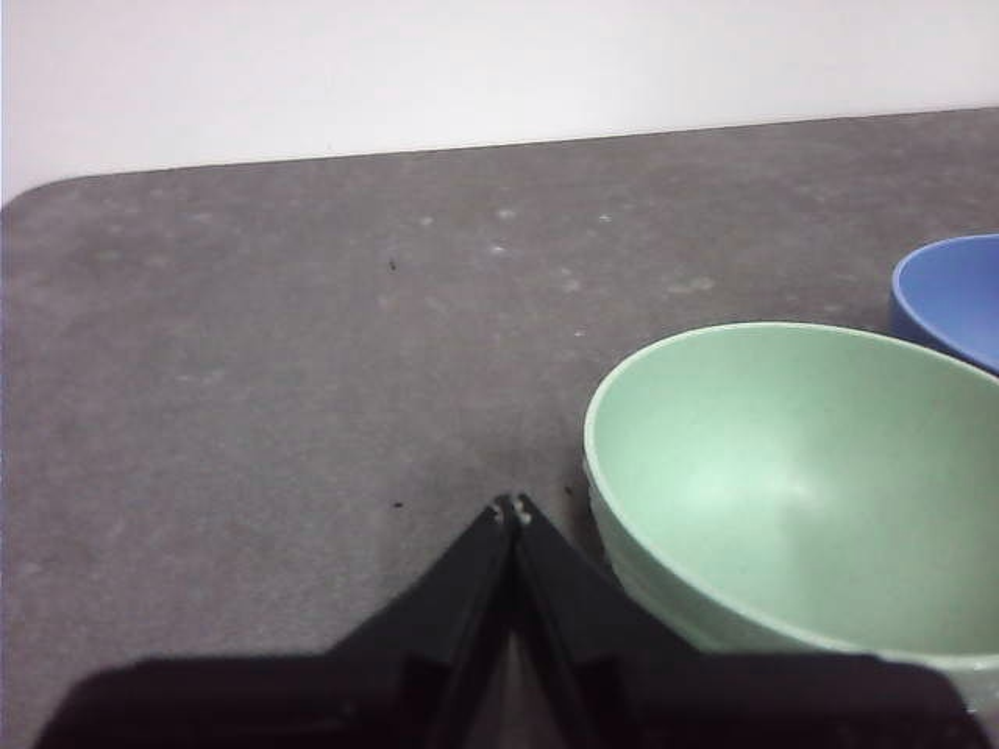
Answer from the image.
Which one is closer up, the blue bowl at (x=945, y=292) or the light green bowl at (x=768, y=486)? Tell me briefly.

Going with the light green bowl.

